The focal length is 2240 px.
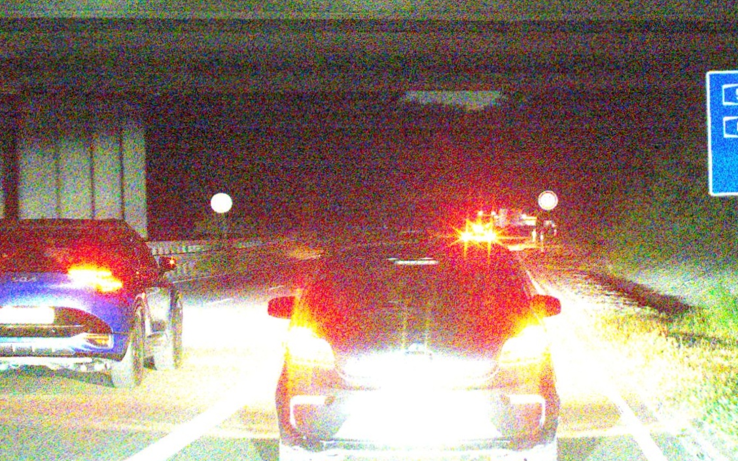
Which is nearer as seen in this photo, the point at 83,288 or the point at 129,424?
the point at 129,424

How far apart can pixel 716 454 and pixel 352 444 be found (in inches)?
161

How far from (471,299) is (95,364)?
9093mm

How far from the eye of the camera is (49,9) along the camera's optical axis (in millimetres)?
34680

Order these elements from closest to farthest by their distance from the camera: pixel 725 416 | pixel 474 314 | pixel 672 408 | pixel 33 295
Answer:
pixel 474 314 → pixel 725 416 → pixel 672 408 → pixel 33 295

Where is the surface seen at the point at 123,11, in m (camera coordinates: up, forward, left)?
(3.41, 35.23, 3.85)

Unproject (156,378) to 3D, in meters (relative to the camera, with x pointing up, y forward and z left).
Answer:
(-1.45, 22.13, 2.10)

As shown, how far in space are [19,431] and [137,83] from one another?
163 ft

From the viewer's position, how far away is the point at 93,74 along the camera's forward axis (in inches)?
2253

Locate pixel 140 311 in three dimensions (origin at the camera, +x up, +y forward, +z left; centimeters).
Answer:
(-75, 2086, 212)

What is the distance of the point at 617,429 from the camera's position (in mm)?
16820

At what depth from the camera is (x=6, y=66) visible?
170 ft

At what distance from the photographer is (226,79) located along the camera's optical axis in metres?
58.0

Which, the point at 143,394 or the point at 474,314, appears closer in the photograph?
the point at 474,314

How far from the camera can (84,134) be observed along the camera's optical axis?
63044 millimetres

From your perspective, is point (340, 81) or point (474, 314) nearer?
point (474, 314)

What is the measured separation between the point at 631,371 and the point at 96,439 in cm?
884

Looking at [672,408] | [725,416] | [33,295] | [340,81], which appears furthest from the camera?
[340,81]

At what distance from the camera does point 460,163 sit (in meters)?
11.7

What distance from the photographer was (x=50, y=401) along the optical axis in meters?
19.5

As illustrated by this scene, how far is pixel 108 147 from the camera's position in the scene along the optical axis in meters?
63.2

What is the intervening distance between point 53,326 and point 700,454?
7.02 meters

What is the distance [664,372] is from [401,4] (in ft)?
47.7
